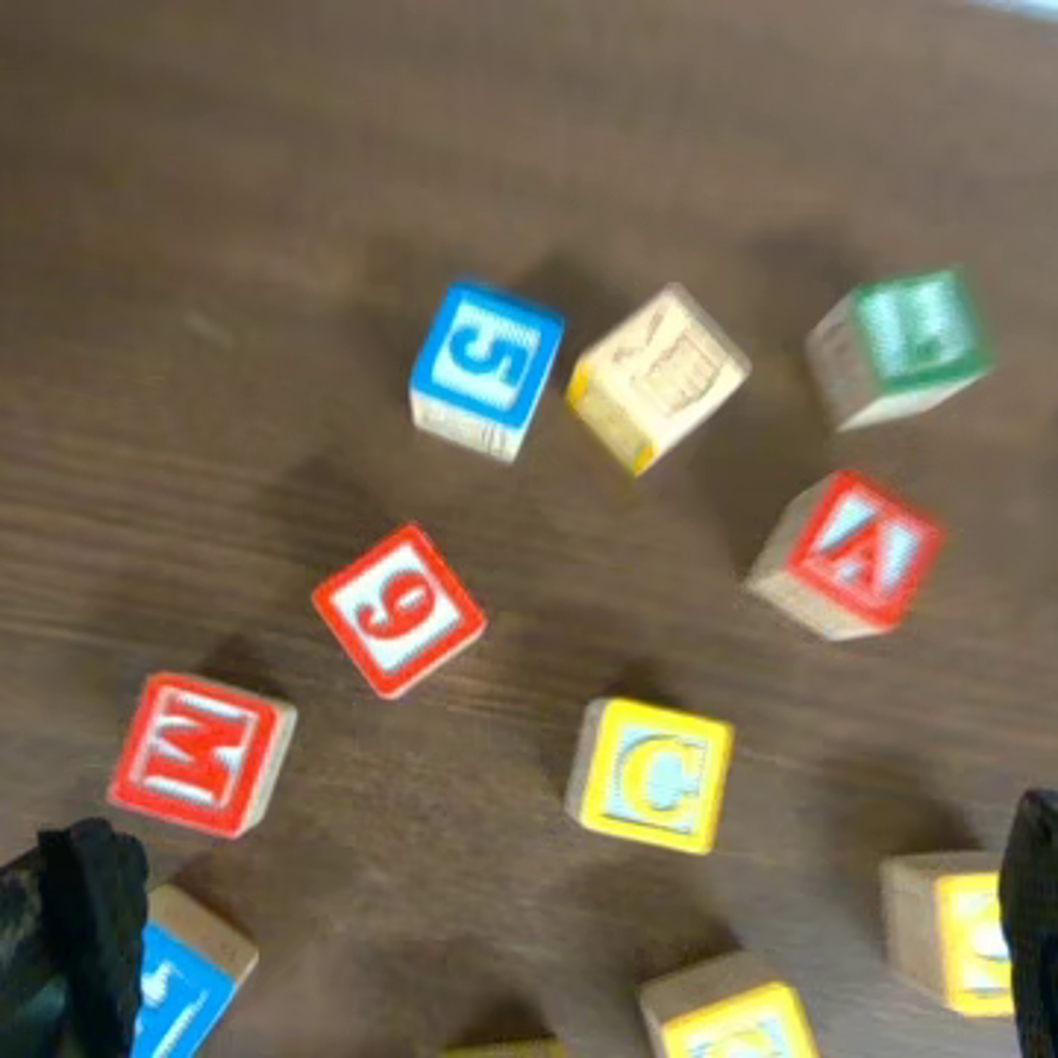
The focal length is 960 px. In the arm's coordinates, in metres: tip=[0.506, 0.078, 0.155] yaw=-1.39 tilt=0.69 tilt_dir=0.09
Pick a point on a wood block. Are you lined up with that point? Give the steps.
Wood block: pixel (653, 750)
Where the gripper would land if lowered vertically: (489, 796)
Error right in the picture ≈ 0.038 m
Error up in the picture ≈ 0.011 m
Picture right, in the arm's axes = (cos(yaw), sin(yaw)) = (cos(-1.39), sin(-1.39)) = (0.180, -0.984)
Picture up, in the arm's axes = (-sin(yaw), cos(yaw)) = (0.984, 0.180)
Move = error right × picture right + error up × picture up = 0.038 × (0.180, -0.984) + 0.011 × (0.984, 0.180) = (0.018, -0.035) m
New position = tip + move = (0.506, 0.078) + (0.018, -0.035) = (0.524, 0.043) m
Distance to move = √(0.018² + (-0.035)²) = 0.039 m
Lined up (within 0.02 m)? 0.039 ≥ 0.02, so no
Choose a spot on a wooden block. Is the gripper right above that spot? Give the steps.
Wooden block: pixel (492, 348)
Where the gripper would land if lowered vertically: (489, 796)
Error right in the picture ≈ -0.002 m
Error up in the picture ≈ 0.109 m
Picture right, in the arm's axes = (cos(yaw), sin(yaw)) = (cos(-1.39), sin(-1.39)) = (0.180, -0.984)
Picture up, in the arm's axes = (-sin(yaw), cos(yaw)) = (0.984, 0.180)
Move = error right × picture right + error up × picture up = -0.002 × (0.180, -0.984) + 0.109 × (0.984, 0.180) = (0.107, 0.022) m
New position = tip + move = (0.506, 0.078) + (0.107, 0.022) = (0.613, 0.100) m
Distance to move = √(0.107² + 0.022²) = 0.109 m
Lined up (within 0.02 m)? 0.109 ≥ 0.02, so no
